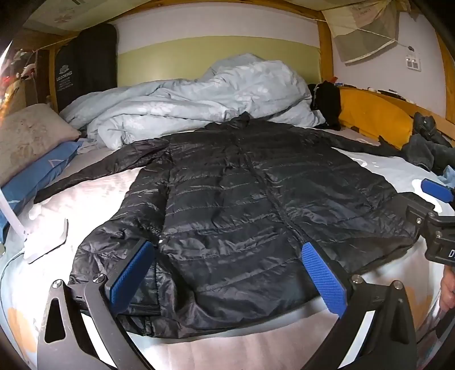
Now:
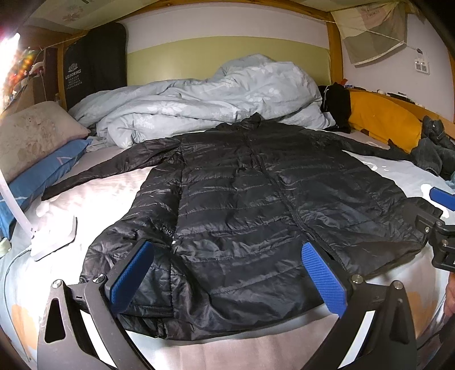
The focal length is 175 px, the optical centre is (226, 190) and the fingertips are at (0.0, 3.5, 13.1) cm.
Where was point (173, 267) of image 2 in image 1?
[159, 265]
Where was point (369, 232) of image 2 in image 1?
[358, 228]
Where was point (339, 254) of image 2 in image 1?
[326, 251]
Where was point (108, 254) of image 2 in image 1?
[96, 253]
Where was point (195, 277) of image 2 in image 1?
[181, 275]
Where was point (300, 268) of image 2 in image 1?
[285, 265]
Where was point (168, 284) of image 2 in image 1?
[154, 282]
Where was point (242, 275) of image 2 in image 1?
[228, 273]
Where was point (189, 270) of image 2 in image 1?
[176, 269]
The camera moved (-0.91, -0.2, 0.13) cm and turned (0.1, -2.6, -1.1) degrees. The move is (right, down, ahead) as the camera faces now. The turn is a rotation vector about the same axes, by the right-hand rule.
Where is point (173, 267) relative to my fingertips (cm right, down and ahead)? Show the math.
Match in image 1: (159, 265)
Lens distortion: too large to triangulate
Depth by eye ≈ 15.2 cm
Right of the camera ≈ -5.1 cm
Down from the camera ≈ 7.4 cm
From the fingertips = (right, down, depth) - fingertips = (-5.1, 7.4, 15.2) - (0.0, 3.5, 13.1) = (-5.1, 3.9, 2.1) cm
Between the fingers? no
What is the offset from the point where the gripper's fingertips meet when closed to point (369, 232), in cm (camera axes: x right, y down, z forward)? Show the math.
Match in image 1: (358, 228)
Lens distortion: too large to triangulate
Depth by eye ≈ 17.9 cm
Right of the camera ≈ 20.0 cm
Down from the camera ≈ 6.0 cm
From the fingertips = (right, down, depth) - fingertips = (20.0, 6.0, 17.9) - (0.0, 3.5, 13.1) = (20.0, 2.5, 4.8) cm
Between the fingers? no
